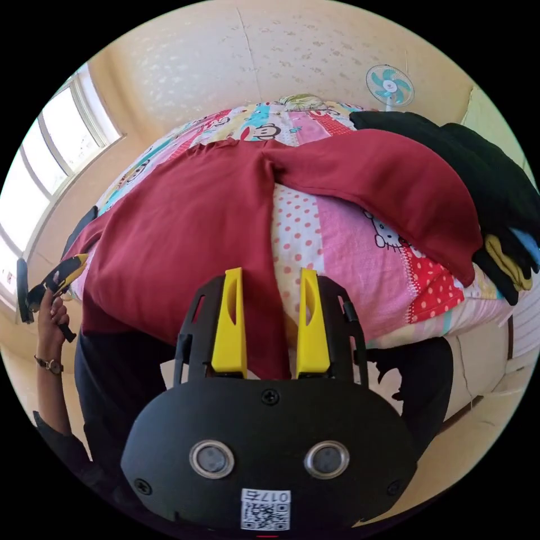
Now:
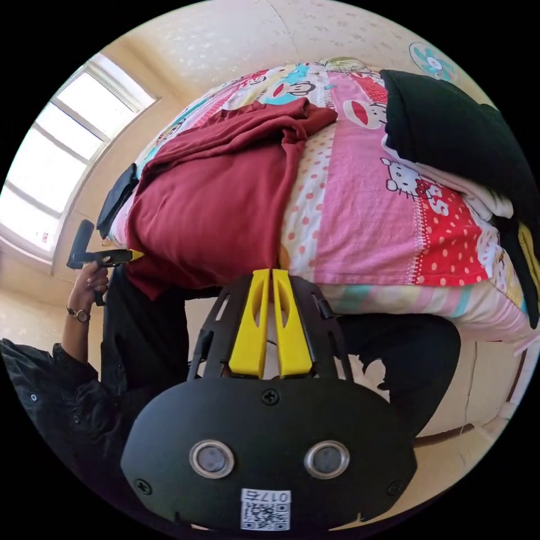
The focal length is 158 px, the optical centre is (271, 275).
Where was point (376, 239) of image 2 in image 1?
[377, 296]
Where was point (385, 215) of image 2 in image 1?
[381, 272]
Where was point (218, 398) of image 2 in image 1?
on the gripper
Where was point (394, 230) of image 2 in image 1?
[390, 284]
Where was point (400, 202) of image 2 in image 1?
[390, 256]
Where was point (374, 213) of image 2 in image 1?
[372, 272]
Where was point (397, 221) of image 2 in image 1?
[391, 275]
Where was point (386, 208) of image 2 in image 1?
[381, 265]
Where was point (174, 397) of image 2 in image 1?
on the gripper
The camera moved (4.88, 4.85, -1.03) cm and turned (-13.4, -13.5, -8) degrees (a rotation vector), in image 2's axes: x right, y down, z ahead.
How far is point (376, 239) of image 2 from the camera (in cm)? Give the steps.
Same point in image 1: (377, 296)
Lens distortion: too large to triangulate
Estimated depth ≈ 14.3 cm
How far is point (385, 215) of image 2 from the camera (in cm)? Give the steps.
Same point in image 1: (381, 272)
Lens distortion: too large to triangulate
Estimated depth ≈ 14.0 cm
